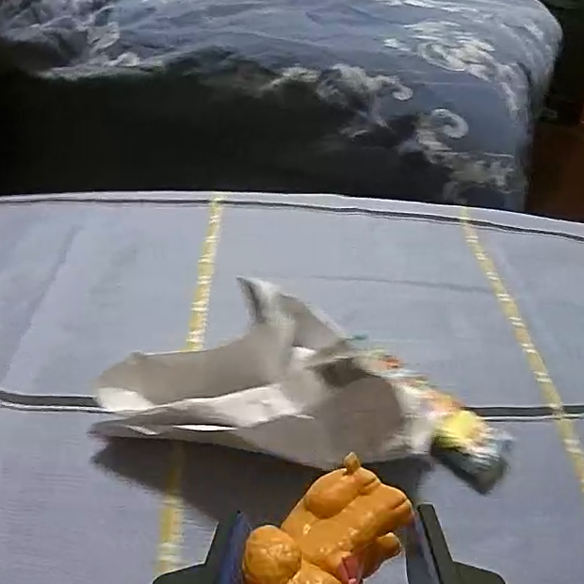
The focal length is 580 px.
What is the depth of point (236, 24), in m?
0.482
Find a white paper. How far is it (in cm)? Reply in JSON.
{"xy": [294, 389], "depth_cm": 17.8}
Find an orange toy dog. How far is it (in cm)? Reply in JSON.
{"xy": [304, 568], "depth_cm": 10.2}
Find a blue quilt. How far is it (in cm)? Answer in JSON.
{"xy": [288, 71], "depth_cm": 44.3}
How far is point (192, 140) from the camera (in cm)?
48.6
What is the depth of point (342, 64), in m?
0.442
